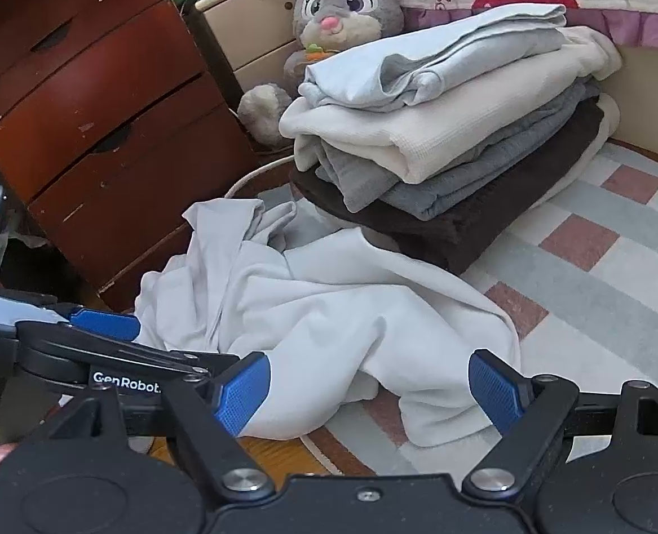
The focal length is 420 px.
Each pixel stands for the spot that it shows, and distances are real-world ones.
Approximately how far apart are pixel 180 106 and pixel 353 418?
1.570ft

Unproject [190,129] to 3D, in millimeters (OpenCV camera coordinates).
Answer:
(-209, -202, 574)

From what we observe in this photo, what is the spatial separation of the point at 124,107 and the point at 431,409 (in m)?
0.540

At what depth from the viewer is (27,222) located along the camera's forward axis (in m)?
0.631

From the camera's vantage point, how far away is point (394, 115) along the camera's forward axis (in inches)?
13.05

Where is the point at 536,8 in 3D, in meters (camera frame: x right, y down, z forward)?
(0.215, -0.281, 0.343)

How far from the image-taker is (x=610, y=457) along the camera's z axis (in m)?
0.053

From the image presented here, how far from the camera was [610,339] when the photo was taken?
1.005 feet

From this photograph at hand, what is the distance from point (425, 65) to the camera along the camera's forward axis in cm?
32.3

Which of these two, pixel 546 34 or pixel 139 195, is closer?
pixel 546 34

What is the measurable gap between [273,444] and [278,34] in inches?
29.75

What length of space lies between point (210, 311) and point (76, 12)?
45.1 centimetres

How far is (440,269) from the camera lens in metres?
0.373

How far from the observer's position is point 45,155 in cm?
47.7

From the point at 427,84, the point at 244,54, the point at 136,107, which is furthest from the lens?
the point at 244,54

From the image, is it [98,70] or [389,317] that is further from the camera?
[98,70]

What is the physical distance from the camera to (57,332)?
0.489 ft
